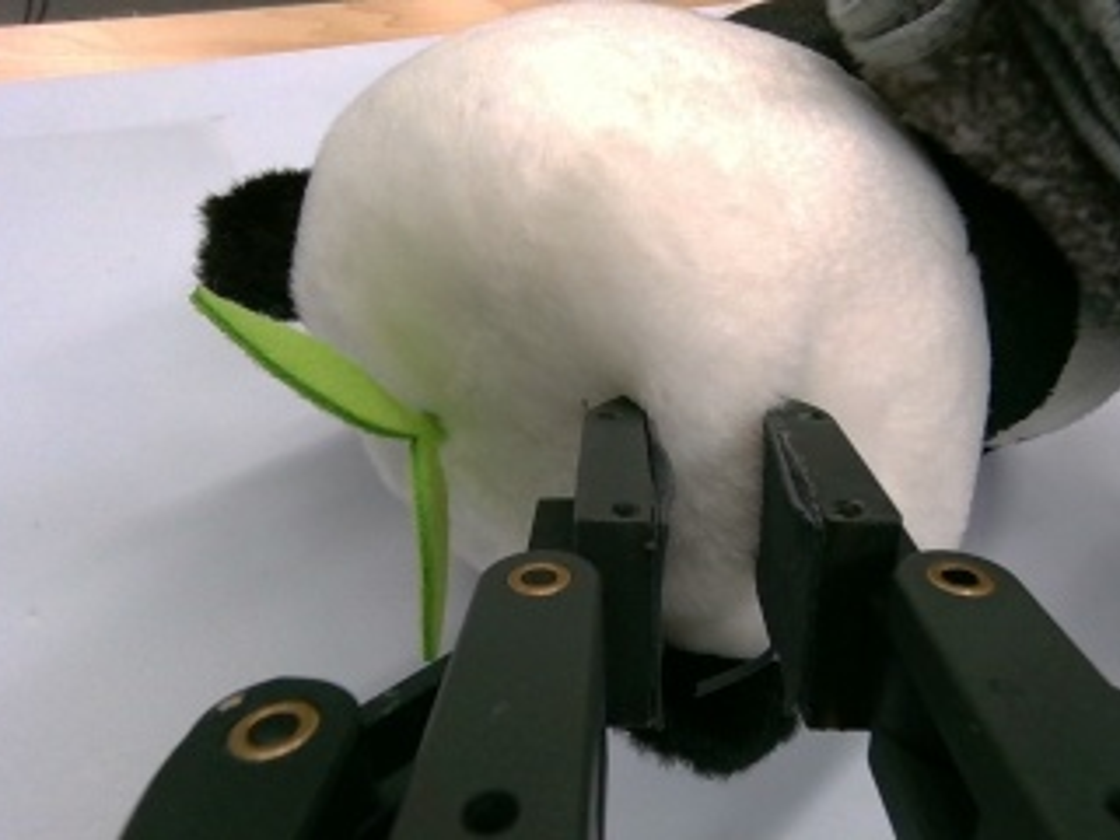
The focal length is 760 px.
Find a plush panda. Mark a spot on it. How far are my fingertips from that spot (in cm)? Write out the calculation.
Where the fingertips would meet: at (701, 470), depth ≈ 11.4 cm
Plush panda: at (617, 208), depth ≈ 9.9 cm
Ahead = object depth - fingertip depth = 9.9 - 11.4 = -1.5 cm
Right of the fingertips ≈ -1.2 cm
Down from the fingertips ≈ -3.5 cm
Straight-line distance = √(ahead² + right² + down²) = √((-1.5)² + (-1.2)² + (-3.5)²) = 4.0 cm
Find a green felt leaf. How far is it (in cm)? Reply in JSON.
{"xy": [299, 358], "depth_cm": 10.5}
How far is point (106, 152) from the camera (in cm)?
24.1
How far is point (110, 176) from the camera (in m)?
0.235
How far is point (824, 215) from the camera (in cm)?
11.8
